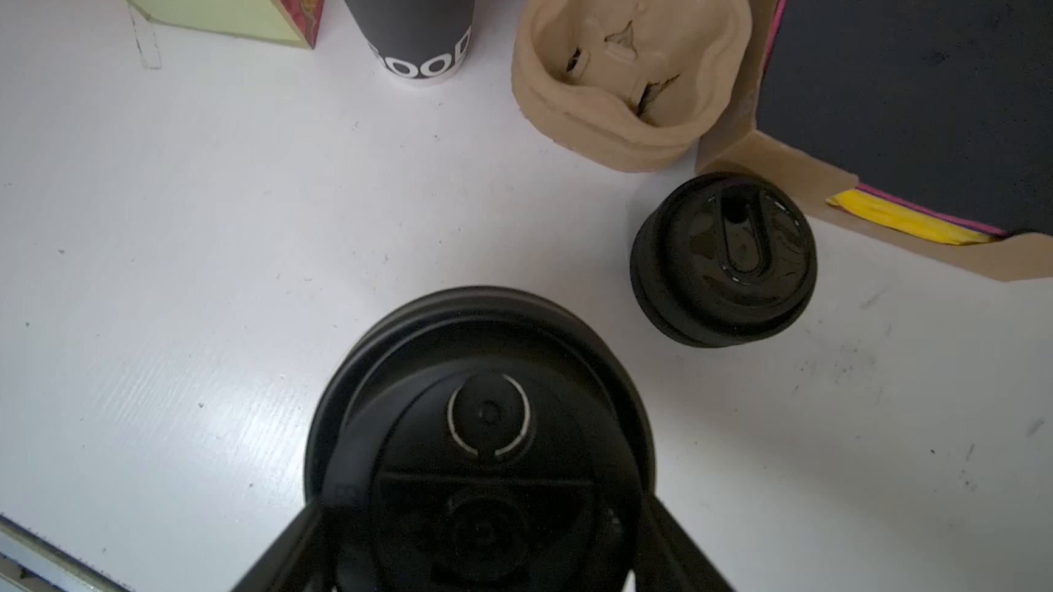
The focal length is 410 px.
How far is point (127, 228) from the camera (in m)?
0.253
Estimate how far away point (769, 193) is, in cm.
21.8
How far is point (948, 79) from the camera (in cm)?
22.1
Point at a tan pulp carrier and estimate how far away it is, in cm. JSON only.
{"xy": [631, 56], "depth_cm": 23.7}
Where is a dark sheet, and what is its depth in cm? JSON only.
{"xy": [908, 69], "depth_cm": 22.2}
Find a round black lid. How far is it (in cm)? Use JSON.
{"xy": [478, 434], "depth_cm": 8.6}
